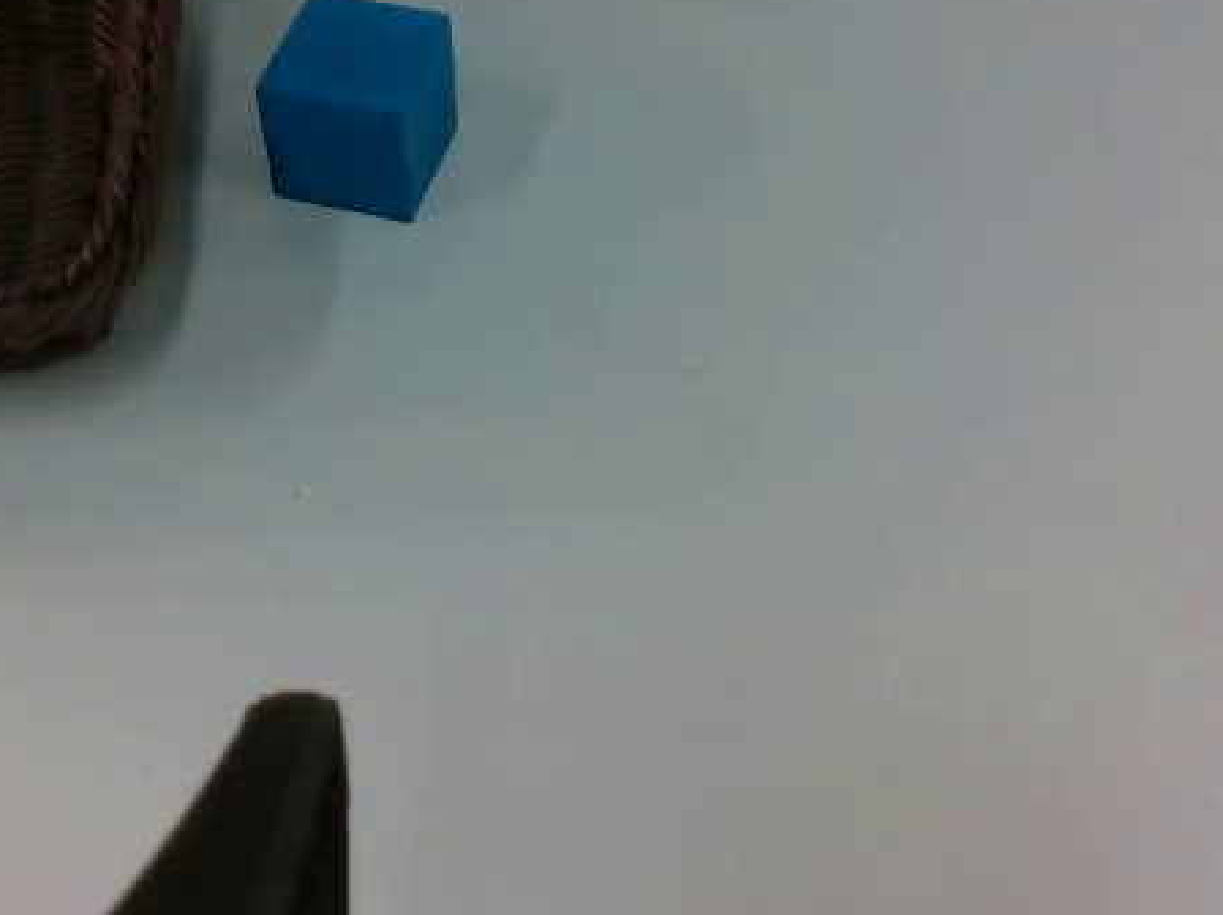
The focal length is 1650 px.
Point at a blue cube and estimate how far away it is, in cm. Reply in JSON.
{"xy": [358, 104], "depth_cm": 50.6}
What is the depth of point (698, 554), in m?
0.452
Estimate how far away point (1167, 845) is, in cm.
39.2
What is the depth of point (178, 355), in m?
0.510
